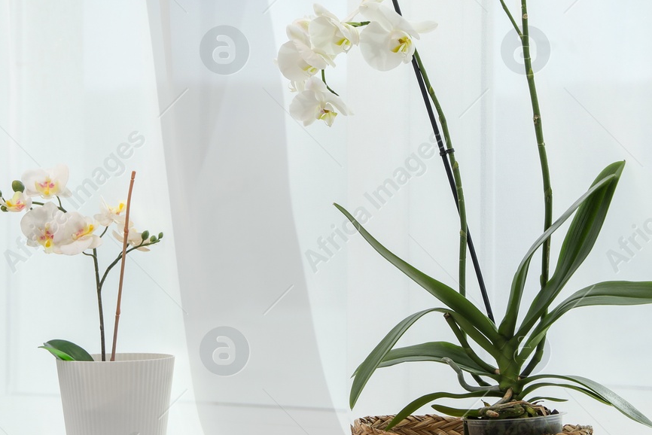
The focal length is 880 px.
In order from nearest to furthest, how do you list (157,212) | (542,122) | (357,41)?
(357,41) < (542,122) < (157,212)

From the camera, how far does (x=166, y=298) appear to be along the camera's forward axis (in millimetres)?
1318

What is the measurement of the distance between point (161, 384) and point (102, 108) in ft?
1.46

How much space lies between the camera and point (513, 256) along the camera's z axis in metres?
1.14

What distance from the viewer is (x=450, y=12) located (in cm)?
116

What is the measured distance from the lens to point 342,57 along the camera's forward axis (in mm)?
1231

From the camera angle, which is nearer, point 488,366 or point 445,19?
point 488,366

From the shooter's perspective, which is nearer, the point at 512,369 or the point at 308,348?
the point at 512,369

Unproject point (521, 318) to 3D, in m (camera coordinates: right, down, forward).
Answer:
(0.26, 0.13, 1.15)

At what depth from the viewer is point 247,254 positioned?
4.13 feet

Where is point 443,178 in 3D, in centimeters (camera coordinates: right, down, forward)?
(16, -5, 117)

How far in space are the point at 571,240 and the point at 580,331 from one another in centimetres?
20

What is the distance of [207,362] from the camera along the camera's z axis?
127cm

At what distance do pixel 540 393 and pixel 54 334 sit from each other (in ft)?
2.44

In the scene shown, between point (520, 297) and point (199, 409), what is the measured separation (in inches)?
21.9

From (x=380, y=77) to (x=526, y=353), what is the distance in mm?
436

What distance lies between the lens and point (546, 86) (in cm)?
112

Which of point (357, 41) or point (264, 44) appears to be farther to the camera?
point (264, 44)

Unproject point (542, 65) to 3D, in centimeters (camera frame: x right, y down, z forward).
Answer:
(28, -20, 112)

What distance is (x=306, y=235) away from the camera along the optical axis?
1.23 meters

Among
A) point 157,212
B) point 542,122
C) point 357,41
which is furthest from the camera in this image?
point 157,212

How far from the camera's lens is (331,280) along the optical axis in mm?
1224

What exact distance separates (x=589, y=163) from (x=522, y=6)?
0.23m
